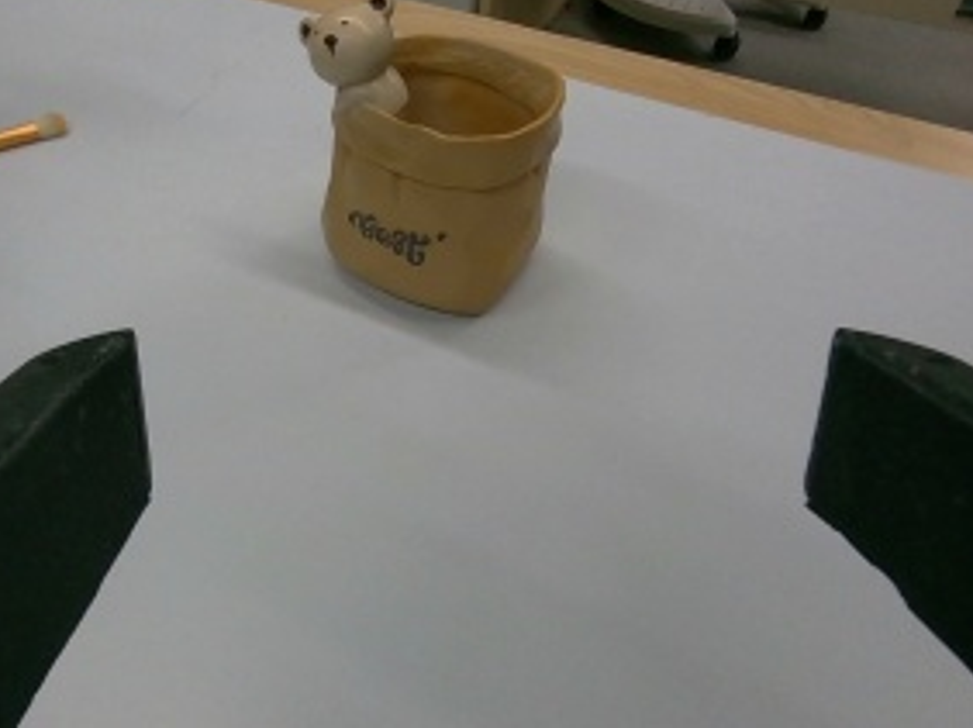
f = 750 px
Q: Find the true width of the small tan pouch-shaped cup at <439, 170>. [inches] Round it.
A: 3 inches, roughly.
